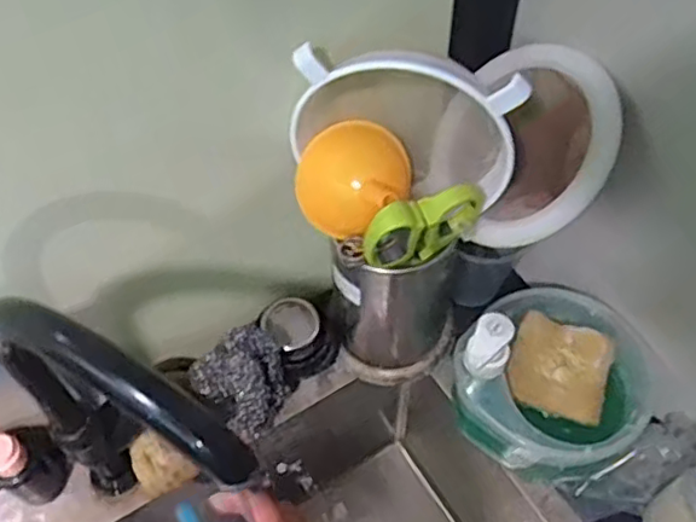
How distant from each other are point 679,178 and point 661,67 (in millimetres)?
77

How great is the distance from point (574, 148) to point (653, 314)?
0.552 feet

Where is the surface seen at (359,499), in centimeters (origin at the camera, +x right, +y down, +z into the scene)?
(1.2, 25.5, 76.5)

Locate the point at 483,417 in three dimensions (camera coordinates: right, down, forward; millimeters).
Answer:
(102, 118, 543)

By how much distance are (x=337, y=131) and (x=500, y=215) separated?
0.129m

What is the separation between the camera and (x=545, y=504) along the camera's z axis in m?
0.574

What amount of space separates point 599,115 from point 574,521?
31.4 cm

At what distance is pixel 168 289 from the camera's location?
56.7 centimetres

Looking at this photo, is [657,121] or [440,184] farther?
[440,184]

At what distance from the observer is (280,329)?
0.618 meters

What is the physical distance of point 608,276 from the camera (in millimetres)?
586

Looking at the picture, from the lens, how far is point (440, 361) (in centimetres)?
63.9

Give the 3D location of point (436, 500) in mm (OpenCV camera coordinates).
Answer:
(94, 256, 766)

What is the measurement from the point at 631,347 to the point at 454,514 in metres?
0.290

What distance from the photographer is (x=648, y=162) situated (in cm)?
49.4

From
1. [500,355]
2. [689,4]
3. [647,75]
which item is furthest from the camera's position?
[500,355]

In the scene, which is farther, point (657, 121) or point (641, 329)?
point (641, 329)

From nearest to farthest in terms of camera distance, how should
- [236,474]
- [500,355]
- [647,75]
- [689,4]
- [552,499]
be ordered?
[236,474]
[689,4]
[647,75]
[500,355]
[552,499]

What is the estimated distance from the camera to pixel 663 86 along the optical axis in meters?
0.456

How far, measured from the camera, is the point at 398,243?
0.488 metres

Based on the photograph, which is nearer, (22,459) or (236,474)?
(236,474)

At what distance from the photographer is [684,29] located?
1.384 ft
